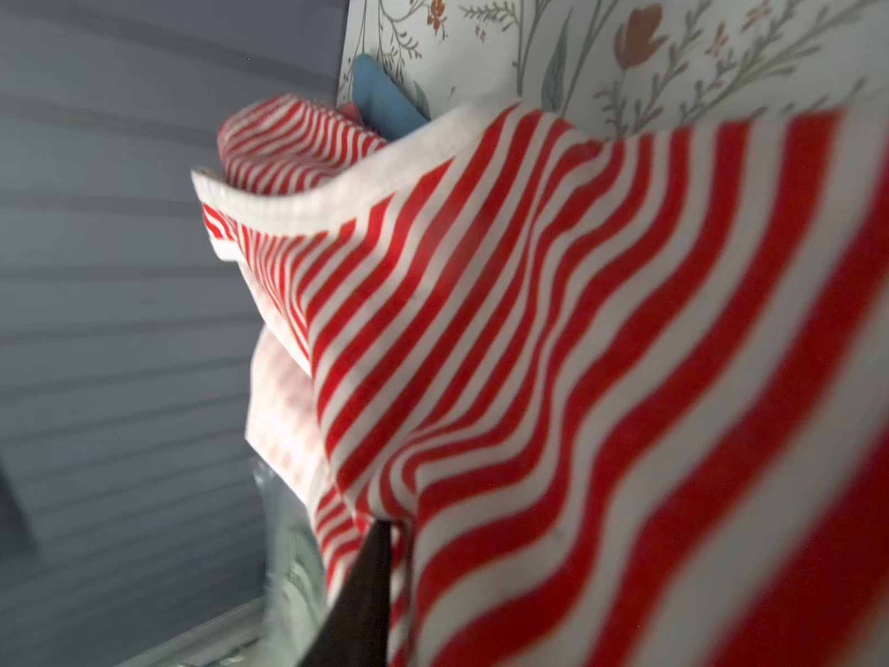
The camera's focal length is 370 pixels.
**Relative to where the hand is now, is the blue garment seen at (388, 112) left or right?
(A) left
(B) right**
(A)

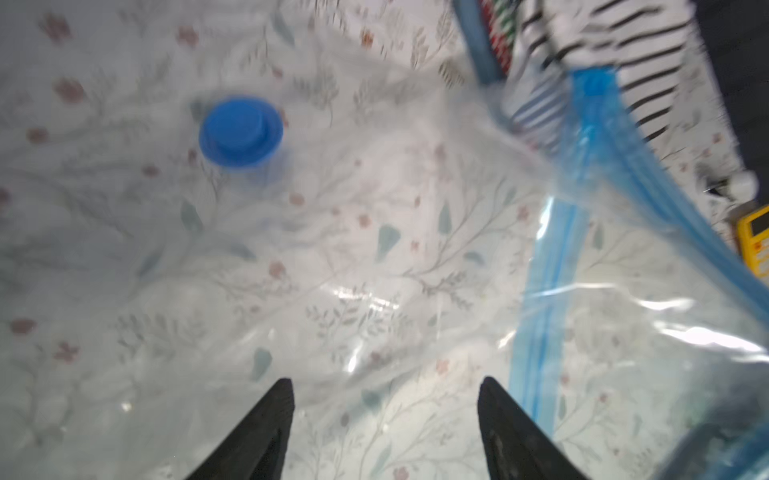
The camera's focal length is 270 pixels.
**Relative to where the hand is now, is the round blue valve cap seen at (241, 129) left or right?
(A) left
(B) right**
(A)

